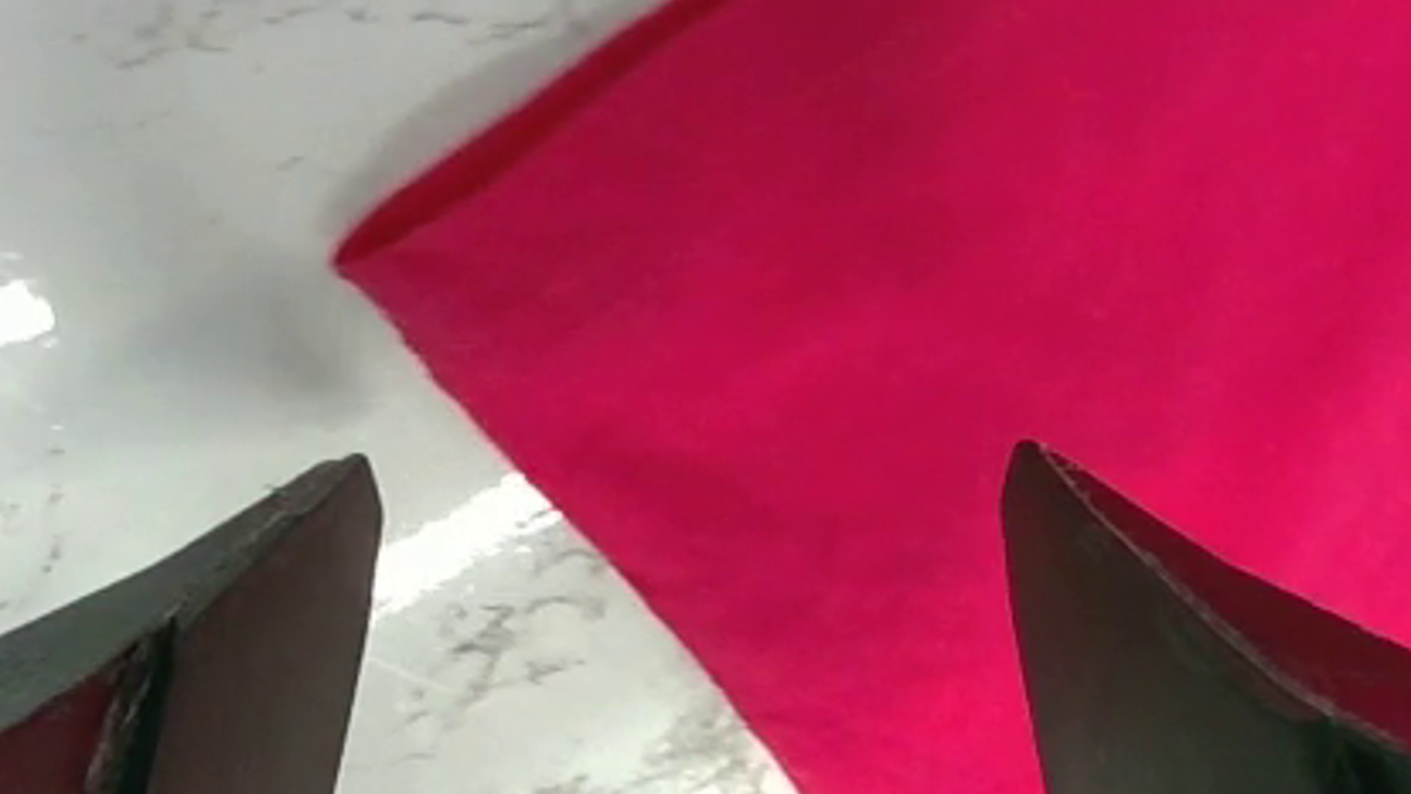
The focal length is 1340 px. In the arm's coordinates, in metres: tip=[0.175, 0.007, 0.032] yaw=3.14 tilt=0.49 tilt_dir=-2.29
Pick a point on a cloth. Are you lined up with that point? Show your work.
Cloth: pixel (1259, 124)
Where the gripper would land: (624, 390)
Gap right in the image ≈ 0.089 m
Gap up in the image ≈ 0.024 m
Image right, in the arm's axes = (cos(yaw), sin(yaw)) = (cos(3.14), sin(3.14)) = (-1.000, 0.002)
Image up, in the arm's axes = (-sin(yaw), cos(yaw)) = (-0.002, -1.000)
Move = gap right × image right + gap up × image up = 0.089 × (-1.000, 0.002) + 0.024 × (-0.002, -1.000) = (-0.089, -0.024) m
Goal = tip + move = (0.175, 0.007) + (-0.089, -0.024) = (0.086, -0.017) m
Distance to move = √((-0.089)² + (-0.024)²) = 0.092 m
Lined up (within 0.02 m)? 0.092 ≥ 0.02, so no
